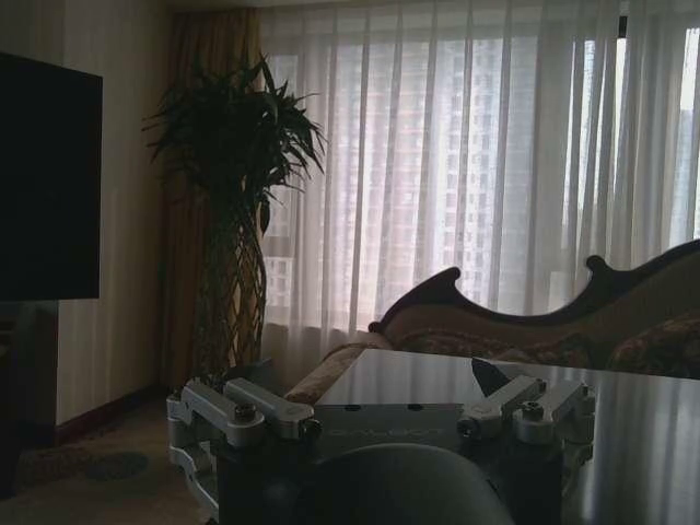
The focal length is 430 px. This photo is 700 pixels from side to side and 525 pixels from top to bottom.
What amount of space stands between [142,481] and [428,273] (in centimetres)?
165.1

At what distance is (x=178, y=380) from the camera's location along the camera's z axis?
2.472 metres

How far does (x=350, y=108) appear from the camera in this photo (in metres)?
2.478

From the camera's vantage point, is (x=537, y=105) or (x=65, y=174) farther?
(x=537, y=105)

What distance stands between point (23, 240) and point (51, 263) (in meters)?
0.128

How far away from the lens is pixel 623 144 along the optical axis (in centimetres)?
219.8

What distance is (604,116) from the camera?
7.245ft

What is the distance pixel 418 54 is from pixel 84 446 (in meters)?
2.597

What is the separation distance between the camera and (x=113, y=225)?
86.57 inches

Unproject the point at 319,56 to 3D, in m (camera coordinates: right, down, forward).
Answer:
(-0.179, -1.241, 2.507)

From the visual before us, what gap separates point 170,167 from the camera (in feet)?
8.055

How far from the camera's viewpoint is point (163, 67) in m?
2.474

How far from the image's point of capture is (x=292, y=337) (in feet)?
8.535

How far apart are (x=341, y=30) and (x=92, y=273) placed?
1865 mm

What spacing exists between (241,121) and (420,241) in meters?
1.175

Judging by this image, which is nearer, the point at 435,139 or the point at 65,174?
the point at 65,174

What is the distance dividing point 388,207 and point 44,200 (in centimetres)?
161.5

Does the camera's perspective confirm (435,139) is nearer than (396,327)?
No

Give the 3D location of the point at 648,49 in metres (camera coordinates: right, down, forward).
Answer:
(1.519, -1.116, 2.177)

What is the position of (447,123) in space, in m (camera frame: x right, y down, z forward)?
(0.536, -0.800, 2.361)

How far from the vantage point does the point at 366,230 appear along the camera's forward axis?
2.474m
